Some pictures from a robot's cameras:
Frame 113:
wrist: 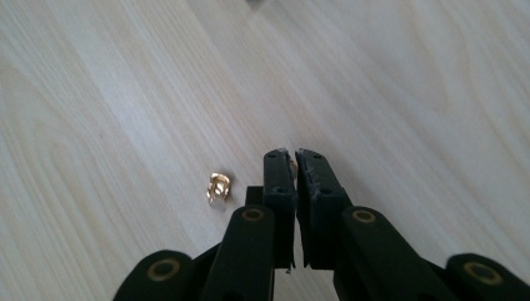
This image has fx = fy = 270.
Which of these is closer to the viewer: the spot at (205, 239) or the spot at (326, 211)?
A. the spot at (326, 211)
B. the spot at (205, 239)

A

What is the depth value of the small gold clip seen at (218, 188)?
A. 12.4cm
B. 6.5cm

A

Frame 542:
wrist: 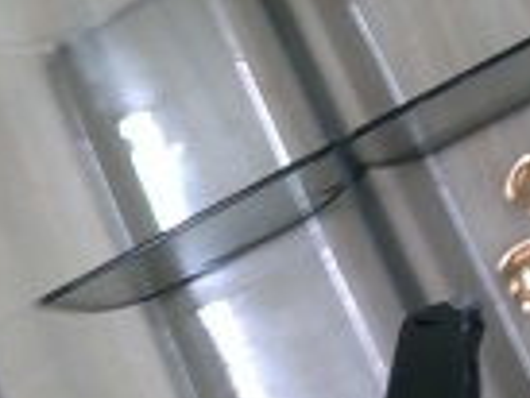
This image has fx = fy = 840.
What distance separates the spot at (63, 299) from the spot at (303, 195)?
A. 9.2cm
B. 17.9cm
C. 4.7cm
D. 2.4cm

C

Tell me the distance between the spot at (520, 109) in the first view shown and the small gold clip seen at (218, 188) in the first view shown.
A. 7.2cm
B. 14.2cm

B

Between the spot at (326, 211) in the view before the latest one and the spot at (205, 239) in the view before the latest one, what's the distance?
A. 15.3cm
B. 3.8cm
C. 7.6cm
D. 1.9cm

C

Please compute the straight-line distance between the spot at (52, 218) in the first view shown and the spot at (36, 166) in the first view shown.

2.8cm

